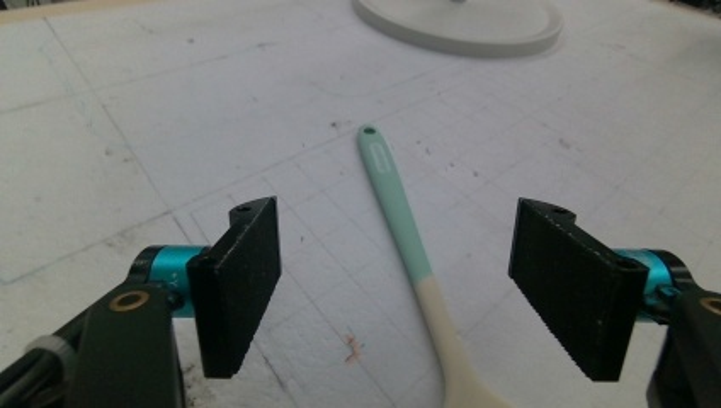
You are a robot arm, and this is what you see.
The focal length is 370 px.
Seen from the camera, point x=155, y=201 lies at a depth of 17.5cm.
In this image, the depth of the mint-and-cream silicone spatula at x=407, y=255 is roughly 16.5cm.
The estimated distance from point x=87, y=101 to the mint-and-cream silicone spatula at x=407, y=255 is 21.5cm.
